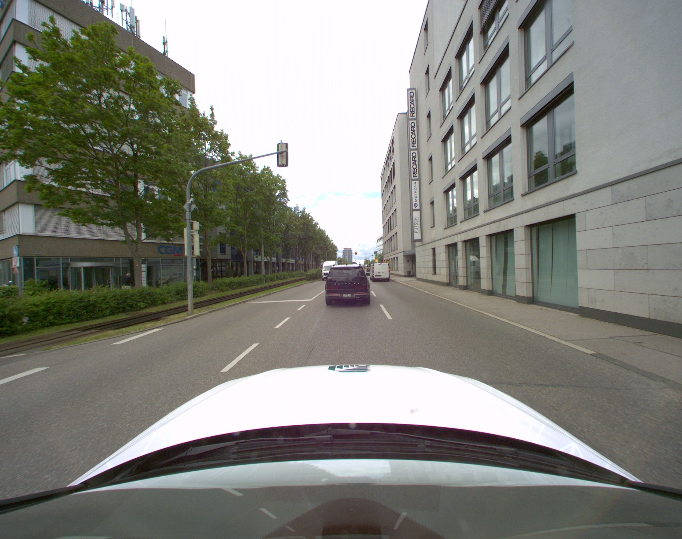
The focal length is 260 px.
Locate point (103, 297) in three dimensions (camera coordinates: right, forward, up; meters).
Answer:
(-10.07, 10.61, -1.21)

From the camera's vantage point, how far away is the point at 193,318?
362 inches

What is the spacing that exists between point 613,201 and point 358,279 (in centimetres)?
717

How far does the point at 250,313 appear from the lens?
9629mm

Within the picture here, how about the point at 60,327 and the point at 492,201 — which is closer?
the point at 60,327

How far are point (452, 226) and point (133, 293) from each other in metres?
17.5

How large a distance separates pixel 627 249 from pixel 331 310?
7.93 metres

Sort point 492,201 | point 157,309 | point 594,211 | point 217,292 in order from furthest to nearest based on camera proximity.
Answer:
1. point 217,292
2. point 157,309
3. point 492,201
4. point 594,211

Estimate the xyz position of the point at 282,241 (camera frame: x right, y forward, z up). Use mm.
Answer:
(-10018, 40117, 4076)

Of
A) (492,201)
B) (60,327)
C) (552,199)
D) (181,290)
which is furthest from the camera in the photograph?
(181,290)

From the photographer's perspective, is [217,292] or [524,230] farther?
[217,292]

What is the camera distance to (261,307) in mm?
11474

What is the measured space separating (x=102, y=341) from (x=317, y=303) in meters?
7.08

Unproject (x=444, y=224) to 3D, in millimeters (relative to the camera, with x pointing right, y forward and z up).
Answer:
(6602, 17113, 2883)

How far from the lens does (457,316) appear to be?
772cm

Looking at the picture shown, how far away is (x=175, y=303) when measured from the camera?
14.8 m

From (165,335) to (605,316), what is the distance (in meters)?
11.1

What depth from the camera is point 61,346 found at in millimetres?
6211

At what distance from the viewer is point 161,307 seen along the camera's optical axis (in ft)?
43.4

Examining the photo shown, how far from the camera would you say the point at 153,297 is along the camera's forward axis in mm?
13047

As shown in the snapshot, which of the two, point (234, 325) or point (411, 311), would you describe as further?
point (411, 311)

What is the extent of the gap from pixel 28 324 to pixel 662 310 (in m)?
16.7

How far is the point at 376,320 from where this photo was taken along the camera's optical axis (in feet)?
24.1
